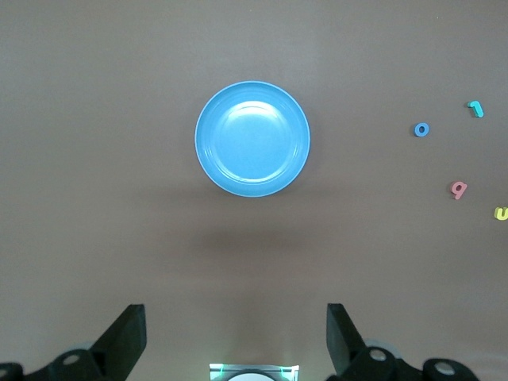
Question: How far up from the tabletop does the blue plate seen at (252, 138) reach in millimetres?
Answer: 19 mm

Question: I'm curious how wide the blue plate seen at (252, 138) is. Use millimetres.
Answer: 196 mm

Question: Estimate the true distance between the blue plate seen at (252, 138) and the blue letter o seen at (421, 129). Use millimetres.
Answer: 303 mm

